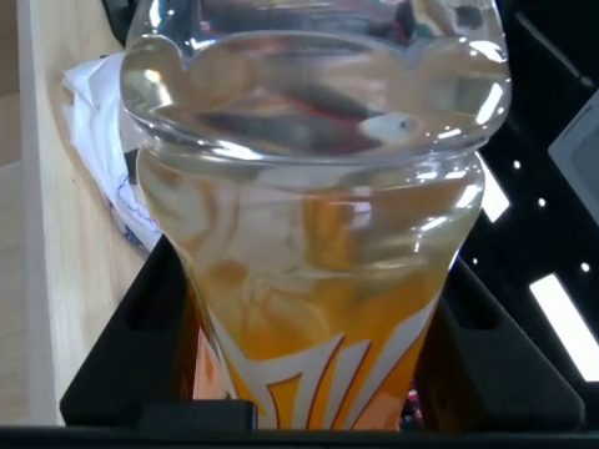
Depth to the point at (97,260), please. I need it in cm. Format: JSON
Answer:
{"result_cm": 42.7}
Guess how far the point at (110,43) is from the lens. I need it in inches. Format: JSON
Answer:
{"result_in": 31.4}
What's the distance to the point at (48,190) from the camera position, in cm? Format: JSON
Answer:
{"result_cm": 37.8}
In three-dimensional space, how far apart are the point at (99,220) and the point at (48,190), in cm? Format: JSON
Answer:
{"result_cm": 9.0}
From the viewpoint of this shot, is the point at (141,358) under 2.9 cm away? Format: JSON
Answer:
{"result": false}
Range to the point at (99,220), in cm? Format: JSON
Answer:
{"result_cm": 46.2}
